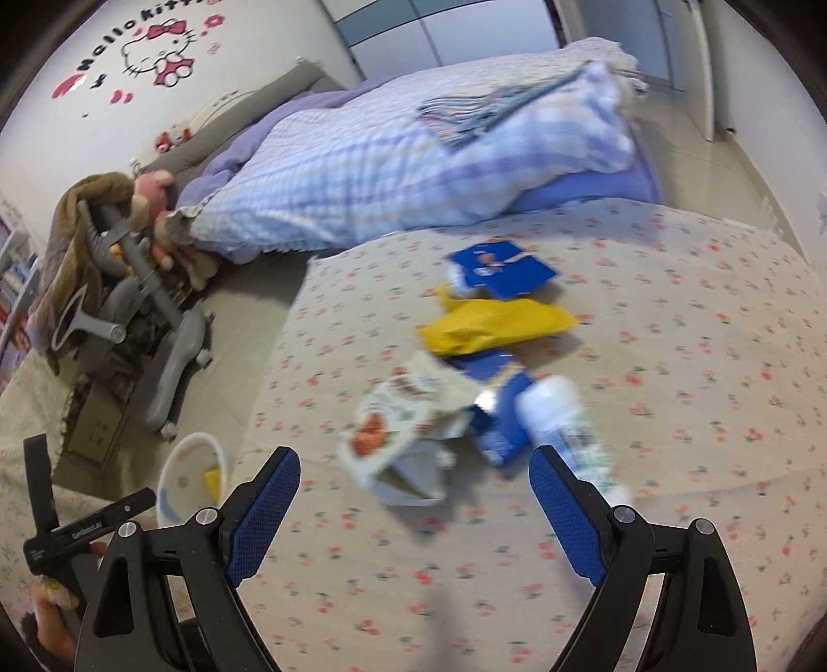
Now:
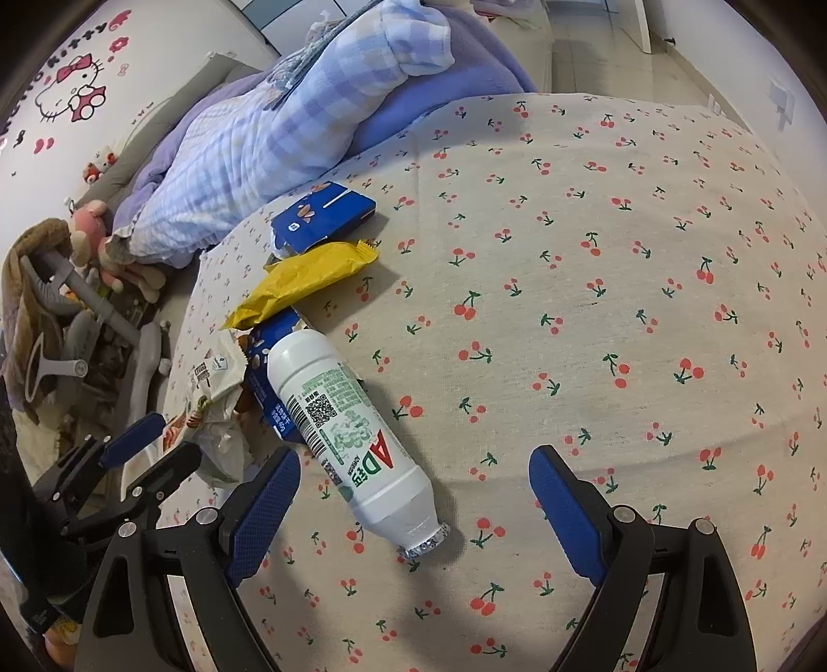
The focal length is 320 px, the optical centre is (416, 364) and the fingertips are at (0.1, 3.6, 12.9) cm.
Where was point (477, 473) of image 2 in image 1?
[647, 492]
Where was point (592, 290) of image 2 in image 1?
[707, 378]
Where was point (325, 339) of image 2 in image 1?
[573, 387]
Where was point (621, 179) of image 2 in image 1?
[722, 297]
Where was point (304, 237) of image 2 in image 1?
[499, 285]
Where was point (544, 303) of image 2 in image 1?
[681, 382]
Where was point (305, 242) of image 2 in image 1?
[504, 290]
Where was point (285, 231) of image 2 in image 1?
[472, 273]
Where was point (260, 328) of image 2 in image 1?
[462, 358]
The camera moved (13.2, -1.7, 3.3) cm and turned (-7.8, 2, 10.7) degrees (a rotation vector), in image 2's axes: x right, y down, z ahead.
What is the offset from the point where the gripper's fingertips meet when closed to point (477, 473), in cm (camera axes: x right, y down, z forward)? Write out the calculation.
Match in image 1: (647, 492)
Lens distortion: too large to triangulate
Depth by eye ≈ 14.4 cm
Right of the camera ≈ 2.9 cm
Down from the camera ≈ 5.2 cm
Offset = (right, down, depth) - fingertips = (2.9, 5.2, 14.4) - (0.1, 3.6, 12.9) = (2.8, 1.6, 1.5) cm
Between the fingers? no
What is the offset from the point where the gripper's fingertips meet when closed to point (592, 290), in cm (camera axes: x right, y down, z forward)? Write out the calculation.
Match in image 1: (707, 378)
Lens distortion: too large to triangulate
Depth by eye ≈ 15.1 cm
Right of the camera ≈ 9.6 cm
Down from the camera ≈ -4.0 cm
Offset = (right, down, depth) - fingertips = (9.6, -4.0, 15.1) - (0.1, 3.6, 12.9) = (9.5, -7.6, 2.2) cm
Between the fingers? no
